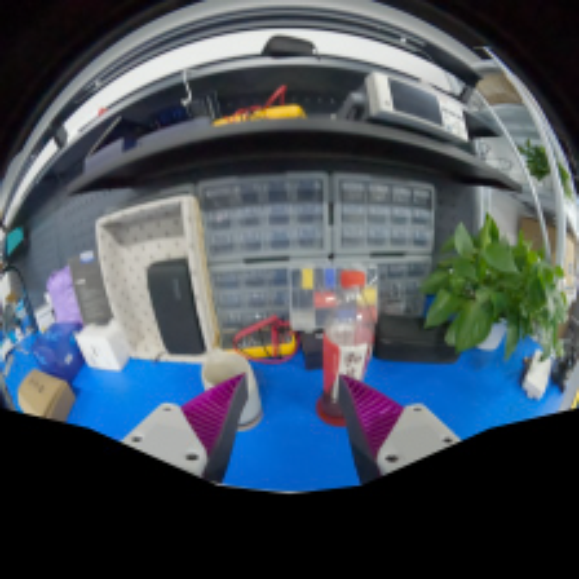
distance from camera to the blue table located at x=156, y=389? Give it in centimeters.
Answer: Roughly 36.8 cm.
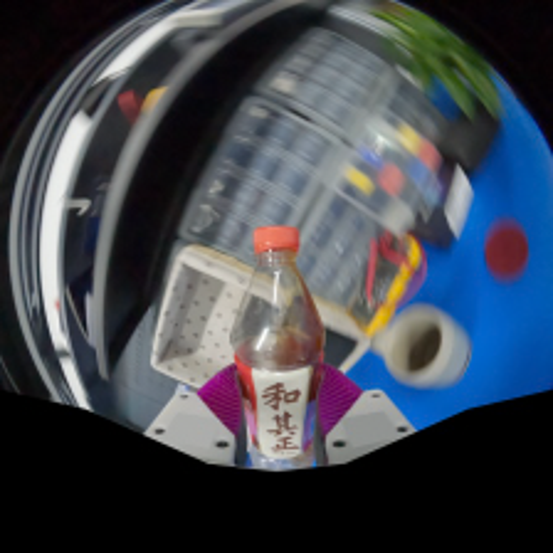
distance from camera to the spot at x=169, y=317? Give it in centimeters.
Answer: Roughly 31.7 cm.
